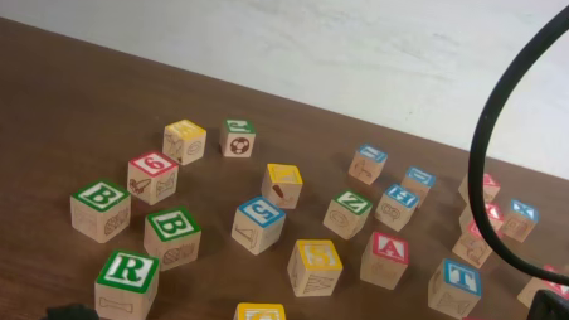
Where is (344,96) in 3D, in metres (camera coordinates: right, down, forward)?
(0.088, -0.093, 0.601)

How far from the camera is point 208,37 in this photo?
1.924ft

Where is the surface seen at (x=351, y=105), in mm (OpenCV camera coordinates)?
(100, -80, 606)

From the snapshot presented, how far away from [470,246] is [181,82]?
417mm

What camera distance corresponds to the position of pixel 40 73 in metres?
0.50

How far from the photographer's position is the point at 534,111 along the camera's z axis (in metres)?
0.57

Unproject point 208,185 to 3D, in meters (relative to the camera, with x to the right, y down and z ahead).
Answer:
(-0.072, 0.025, 0.393)

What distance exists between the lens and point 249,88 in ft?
2.01

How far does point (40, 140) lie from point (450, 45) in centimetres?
49.5

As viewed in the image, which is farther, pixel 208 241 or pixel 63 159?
pixel 63 159

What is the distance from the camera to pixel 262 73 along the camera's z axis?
1.974 ft

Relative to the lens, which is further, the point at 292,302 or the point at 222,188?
the point at 222,188

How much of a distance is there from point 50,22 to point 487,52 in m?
0.61

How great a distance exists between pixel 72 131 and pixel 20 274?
186 millimetres

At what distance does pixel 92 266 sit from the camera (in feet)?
0.93

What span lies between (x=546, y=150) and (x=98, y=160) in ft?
1.99

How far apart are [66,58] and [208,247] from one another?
1.235 ft

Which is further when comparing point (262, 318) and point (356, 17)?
point (356, 17)

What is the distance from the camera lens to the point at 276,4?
552 millimetres

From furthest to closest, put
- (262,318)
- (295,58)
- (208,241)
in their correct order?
(295,58) > (208,241) > (262,318)

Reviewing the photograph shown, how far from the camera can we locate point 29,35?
0.58 metres

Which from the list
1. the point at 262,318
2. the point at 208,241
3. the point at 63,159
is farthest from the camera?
the point at 63,159

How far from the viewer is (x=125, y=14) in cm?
58.6
